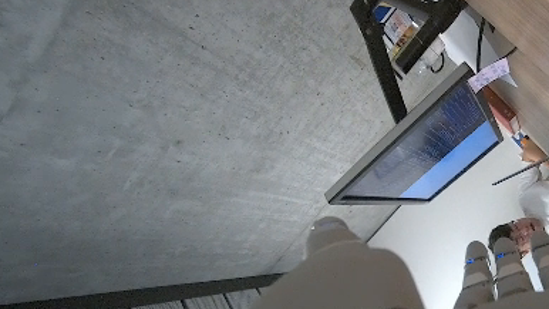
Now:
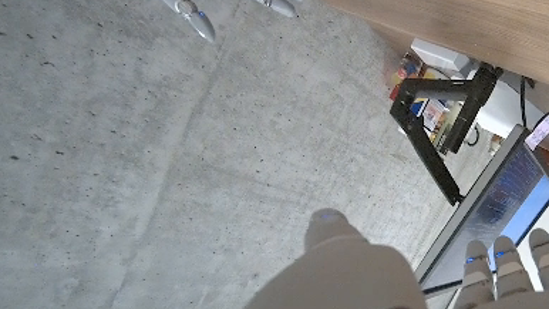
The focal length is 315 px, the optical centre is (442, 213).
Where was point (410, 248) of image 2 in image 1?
[353, 159]
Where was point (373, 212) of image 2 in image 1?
[320, 112]
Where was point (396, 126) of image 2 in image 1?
[356, 25]
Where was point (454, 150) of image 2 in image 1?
[405, 68]
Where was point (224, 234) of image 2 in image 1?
[144, 87]
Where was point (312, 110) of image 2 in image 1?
out of view
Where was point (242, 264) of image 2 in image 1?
[164, 126]
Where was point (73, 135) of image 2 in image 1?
out of view
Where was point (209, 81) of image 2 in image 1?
out of view
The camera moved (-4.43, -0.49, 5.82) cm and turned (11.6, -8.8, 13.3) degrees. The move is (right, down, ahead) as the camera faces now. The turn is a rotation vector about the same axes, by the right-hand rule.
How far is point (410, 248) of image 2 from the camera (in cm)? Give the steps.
Same point in image 1: (353, 159)
Lens distortion: small
Corrected for the turn = (353, 159) rotated by (-11.6, 8.8, -13.3) degrees = (401, 239)
Disparity in x = 401 − 410 = -9 px, too small to triangulate
Depth by eye ≈ 171.7 cm
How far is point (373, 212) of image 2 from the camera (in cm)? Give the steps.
Same point in image 1: (320, 112)
Lens distortion: small, but non-square pixels can throw off triangulation
Depth by eye ≈ 138.2 cm
